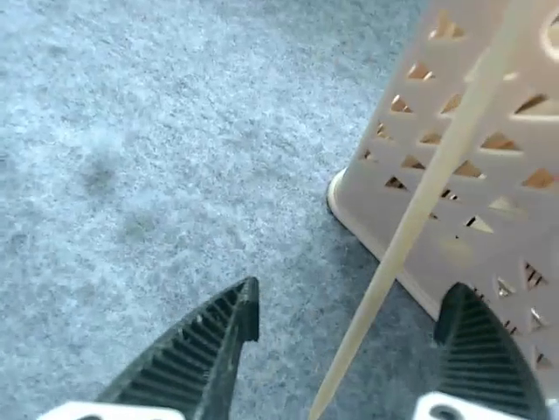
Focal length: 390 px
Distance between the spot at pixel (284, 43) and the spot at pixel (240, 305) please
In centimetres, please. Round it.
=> 18 centimetres
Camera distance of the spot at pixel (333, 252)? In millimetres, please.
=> 189 millimetres
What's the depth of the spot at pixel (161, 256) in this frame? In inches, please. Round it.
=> 7 inches
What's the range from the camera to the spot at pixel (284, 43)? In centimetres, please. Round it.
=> 24 centimetres
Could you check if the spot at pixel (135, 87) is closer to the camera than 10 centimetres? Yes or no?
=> no
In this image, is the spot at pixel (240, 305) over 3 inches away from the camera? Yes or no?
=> yes
